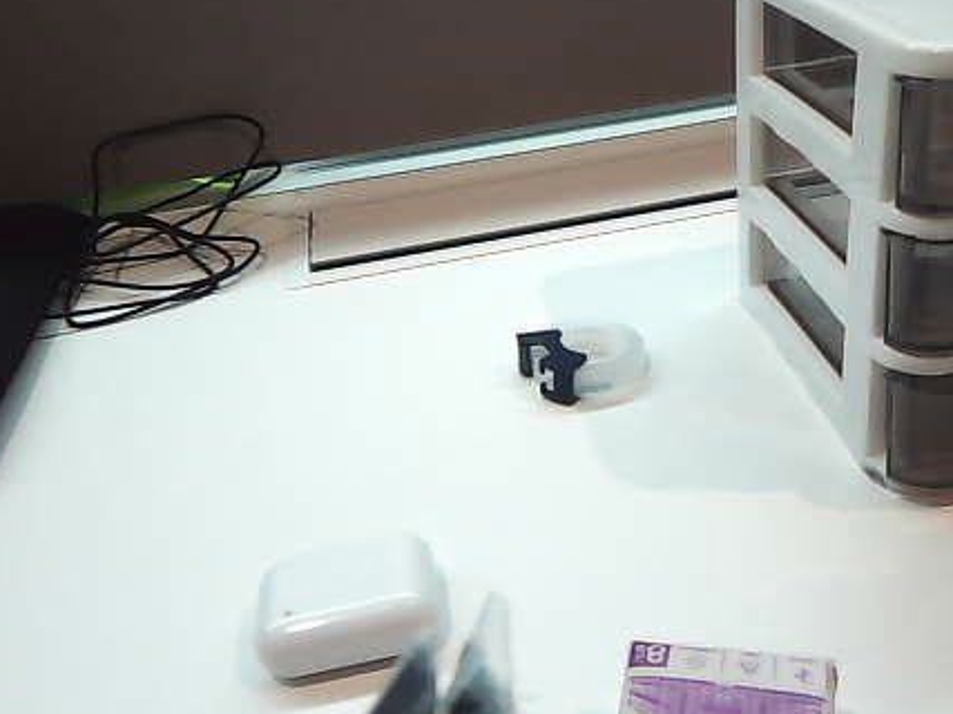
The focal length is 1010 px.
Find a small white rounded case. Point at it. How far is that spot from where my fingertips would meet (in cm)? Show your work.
Where the fingertips would meet: at (446, 678), depth ~ 9.5 cm
Small white rounded case: at (351, 608), depth ~ 30.3 cm
Forward = object depth - fingertip depth = 30.3 - 9.5 = 20.8 cm
Right of the fingertips ~ -4.9 cm
Down from the fingertips ~ 6.2 cm
Distance = sqrt(forward**2 + right**2 + down**2) = sqrt(20.8**2 + (-4.9)**2 + 6.2**2) = 22.3 cm
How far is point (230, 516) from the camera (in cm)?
37.8
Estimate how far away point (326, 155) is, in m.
0.660
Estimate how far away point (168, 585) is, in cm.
34.9
